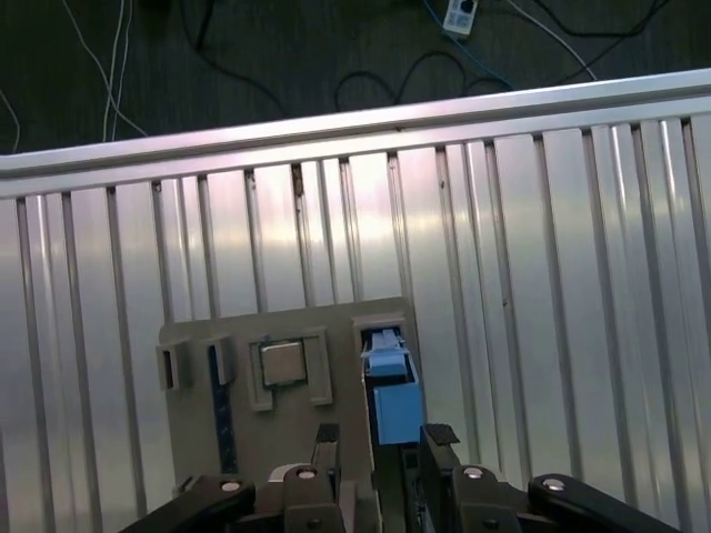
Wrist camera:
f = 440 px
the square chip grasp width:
3.3 cm
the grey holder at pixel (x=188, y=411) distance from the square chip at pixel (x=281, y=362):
9.0 cm
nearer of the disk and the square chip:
the disk
